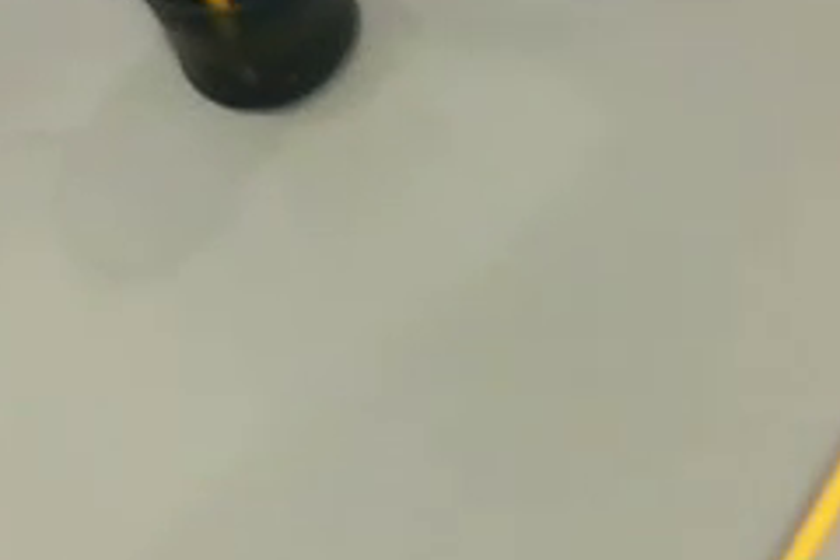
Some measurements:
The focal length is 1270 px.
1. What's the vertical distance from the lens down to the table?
19.3 inches
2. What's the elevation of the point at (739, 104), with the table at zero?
0.0 inches
